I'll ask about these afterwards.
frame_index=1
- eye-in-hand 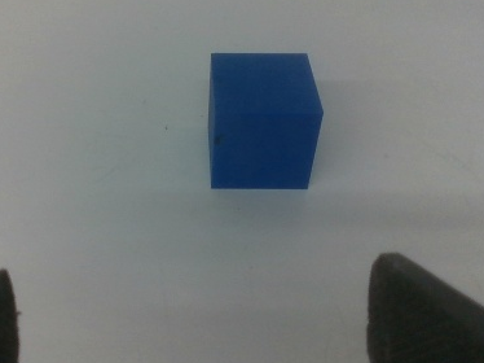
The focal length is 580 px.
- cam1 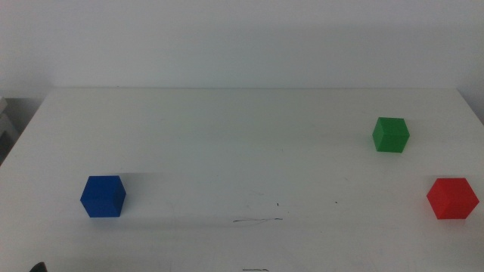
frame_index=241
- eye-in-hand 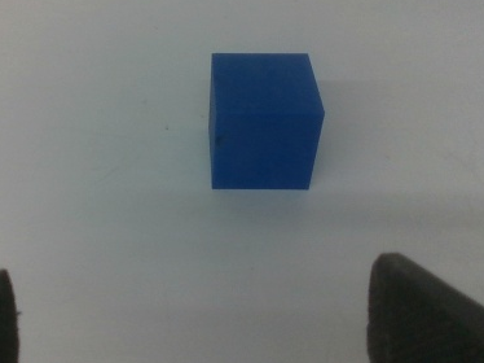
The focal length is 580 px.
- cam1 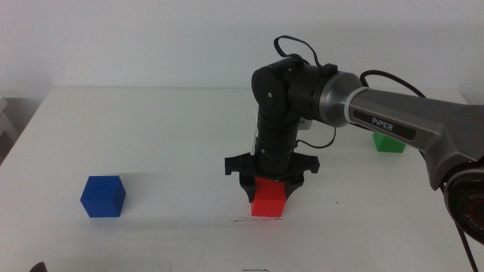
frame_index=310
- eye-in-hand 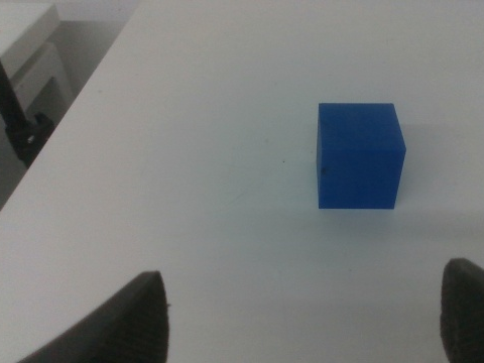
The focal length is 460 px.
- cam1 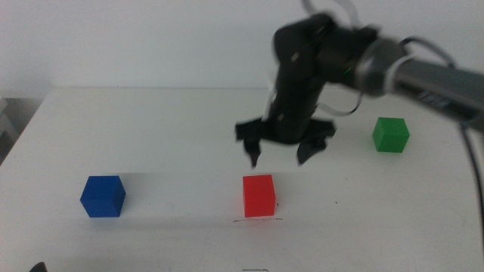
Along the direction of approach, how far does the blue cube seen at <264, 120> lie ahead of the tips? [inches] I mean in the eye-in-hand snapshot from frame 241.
5.7 in
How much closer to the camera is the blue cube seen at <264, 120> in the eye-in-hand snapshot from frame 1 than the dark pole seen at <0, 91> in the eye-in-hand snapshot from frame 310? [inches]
6.6 in
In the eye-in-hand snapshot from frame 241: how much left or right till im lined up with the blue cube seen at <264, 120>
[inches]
Right by 1.3 in
